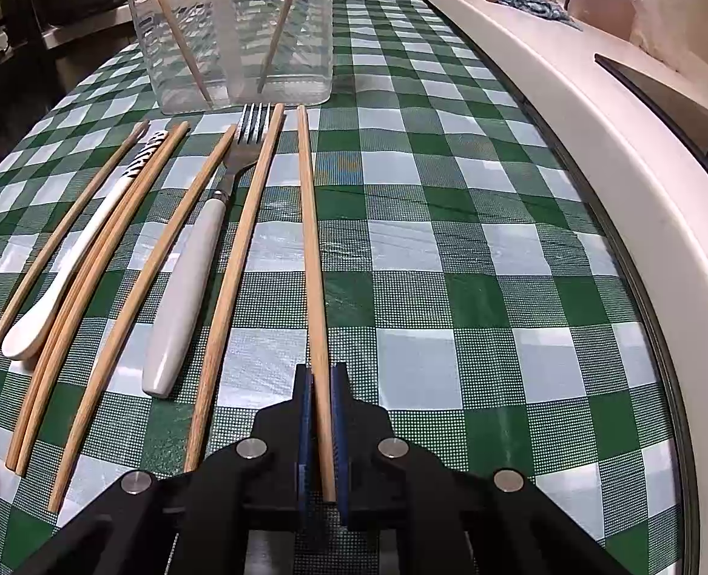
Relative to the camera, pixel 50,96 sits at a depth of 56.1 cm.
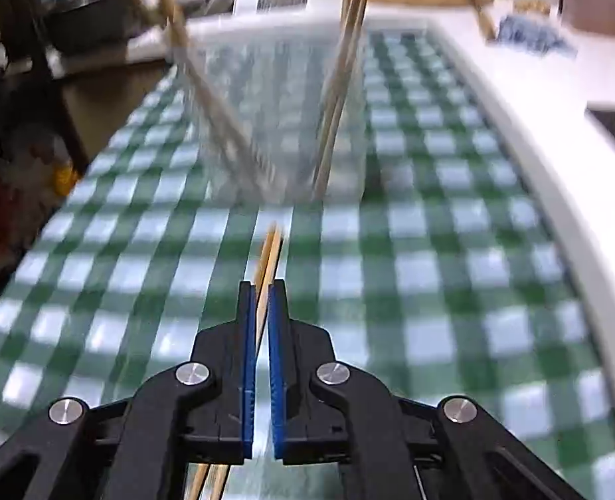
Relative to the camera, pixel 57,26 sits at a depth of 59.4 cm.
